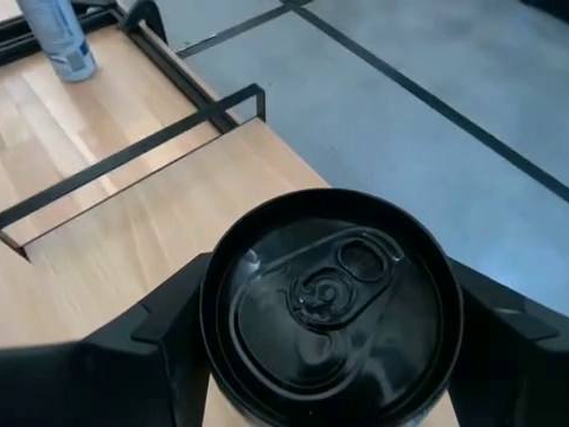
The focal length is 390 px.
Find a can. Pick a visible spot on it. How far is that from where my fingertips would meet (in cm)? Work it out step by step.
Where the fingertips would meet: pixel (315, 278), depth ≈ 10.9 cm
Can: pixel (52, 21), depth ≈ 47.3 cm
Ahead = object depth - fingertip depth = 47.3 - 10.9 = 36.4 cm
Right of the fingertips ≈ -29.0 cm
Down from the fingertips ≈ -25.4 cm
Distance = √(ahead² + right² + down²) = √(36.4² + (-29.0)² + (-25.4)²) = 53.0 cm
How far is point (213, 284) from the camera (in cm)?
8.6
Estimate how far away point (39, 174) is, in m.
0.47
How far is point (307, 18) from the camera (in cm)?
203.0
